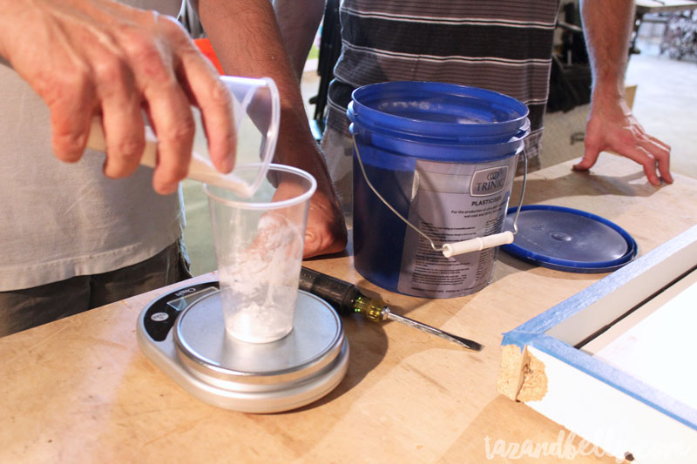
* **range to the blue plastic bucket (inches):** 32.6
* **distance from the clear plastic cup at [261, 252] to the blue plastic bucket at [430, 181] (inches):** 8.1
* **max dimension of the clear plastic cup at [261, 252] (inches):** 6.0
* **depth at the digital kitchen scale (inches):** 27.7
